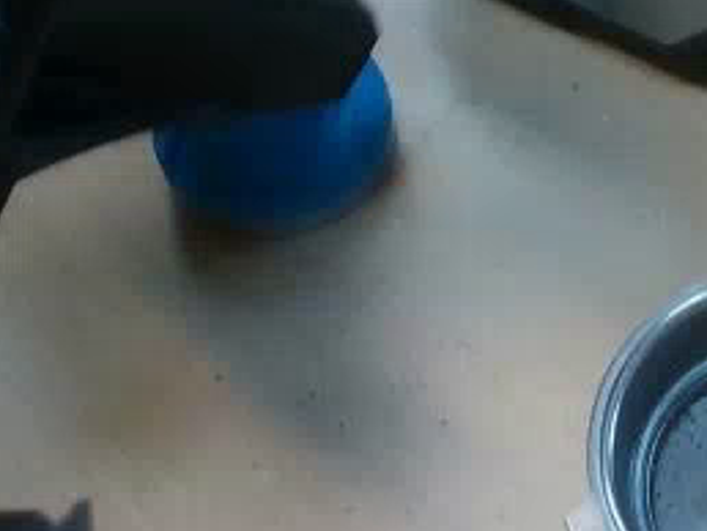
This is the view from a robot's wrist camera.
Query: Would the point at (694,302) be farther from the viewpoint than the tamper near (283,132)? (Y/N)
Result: N
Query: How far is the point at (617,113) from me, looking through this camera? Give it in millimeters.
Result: Around 356 millimeters
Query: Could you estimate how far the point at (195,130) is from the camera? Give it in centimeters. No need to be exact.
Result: Around 34 centimeters
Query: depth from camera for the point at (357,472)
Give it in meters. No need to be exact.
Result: Around 0.32 meters
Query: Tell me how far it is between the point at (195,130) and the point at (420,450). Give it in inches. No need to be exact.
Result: Around 3 inches
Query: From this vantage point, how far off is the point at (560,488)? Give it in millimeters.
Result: Around 309 millimeters
